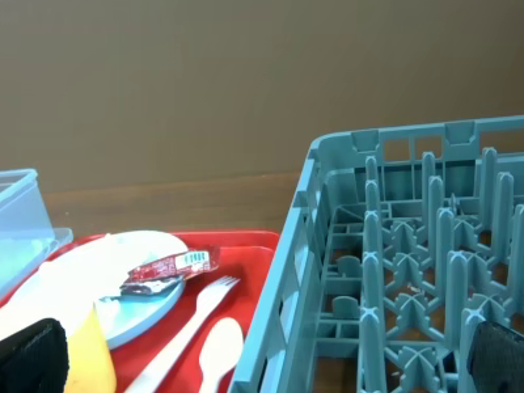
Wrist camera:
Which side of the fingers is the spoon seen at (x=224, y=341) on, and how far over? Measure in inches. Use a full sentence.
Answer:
The TCP must translate sideways to align with the spoon seen at (x=224, y=341), by 1.4 inches to the left.
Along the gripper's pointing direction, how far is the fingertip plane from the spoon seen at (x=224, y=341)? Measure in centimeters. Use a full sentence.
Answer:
Looking down the gripper's axis, the fingertips are behind the spoon seen at (x=224, y=341) by 18.2 centimeters.
